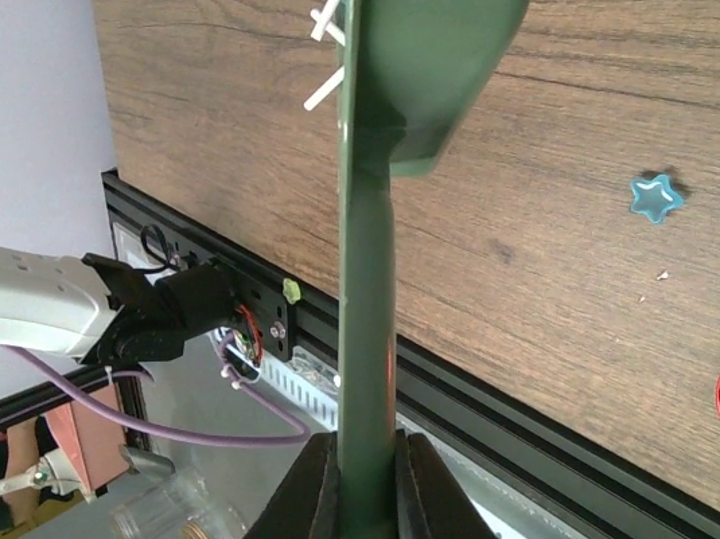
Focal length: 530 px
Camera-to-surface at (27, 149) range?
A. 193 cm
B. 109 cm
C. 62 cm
C
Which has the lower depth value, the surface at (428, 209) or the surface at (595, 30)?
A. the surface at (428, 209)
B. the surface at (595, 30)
B
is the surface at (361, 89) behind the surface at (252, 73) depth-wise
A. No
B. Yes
A
